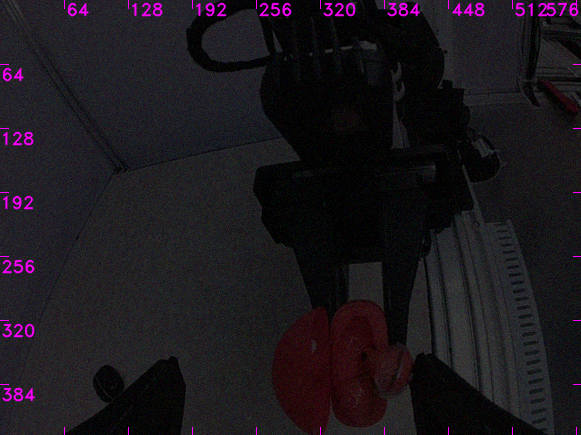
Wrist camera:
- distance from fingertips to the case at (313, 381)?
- Approximately 0.6 centimeters
